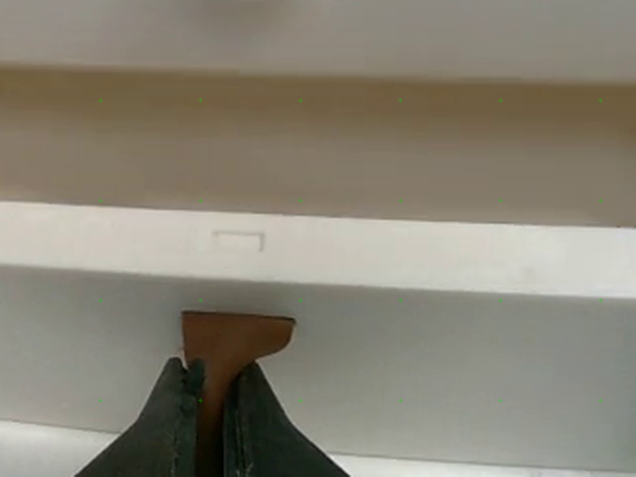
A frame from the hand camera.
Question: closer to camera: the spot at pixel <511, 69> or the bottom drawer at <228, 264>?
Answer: The bottom drawer at <228, 264>

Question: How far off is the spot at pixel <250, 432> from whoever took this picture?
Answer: 10.4 cm

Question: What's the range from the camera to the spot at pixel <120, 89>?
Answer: 25.5 cm

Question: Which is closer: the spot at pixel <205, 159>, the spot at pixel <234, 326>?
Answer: The spot at pixel <234, 326>

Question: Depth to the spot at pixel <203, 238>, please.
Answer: 12.5 cm

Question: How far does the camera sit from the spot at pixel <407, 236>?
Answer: 12.5 cm

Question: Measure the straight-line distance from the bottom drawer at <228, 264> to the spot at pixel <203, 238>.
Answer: 0.6 cm

